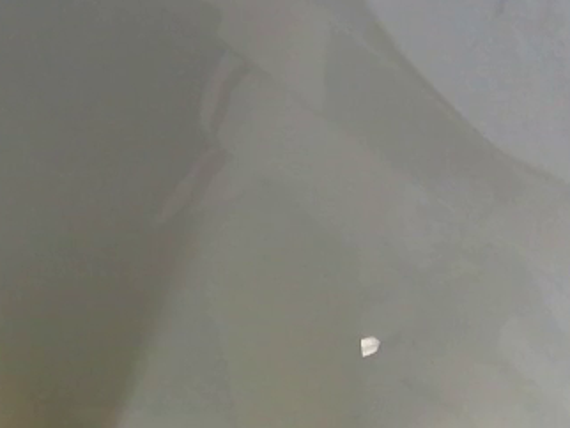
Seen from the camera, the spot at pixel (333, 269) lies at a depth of 9cm.
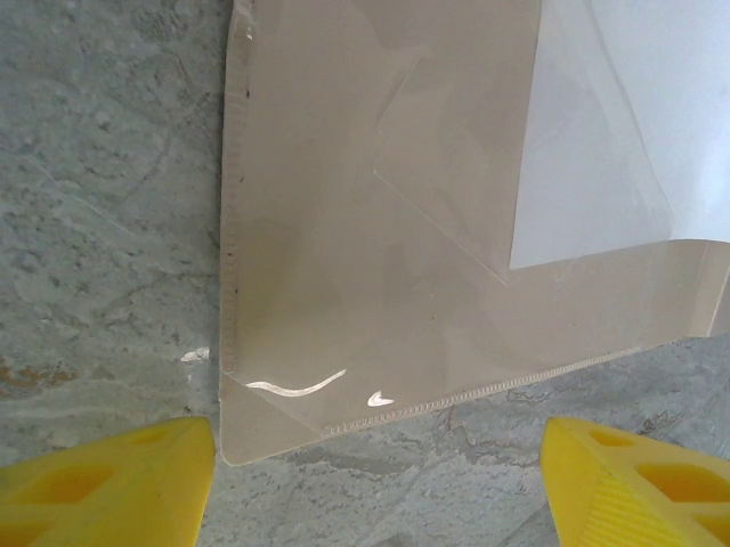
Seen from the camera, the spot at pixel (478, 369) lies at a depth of 15cm.
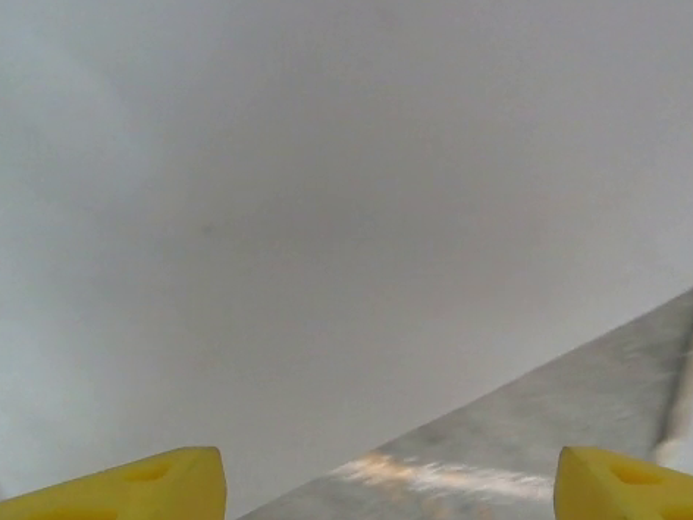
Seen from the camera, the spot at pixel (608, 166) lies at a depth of 14cm.
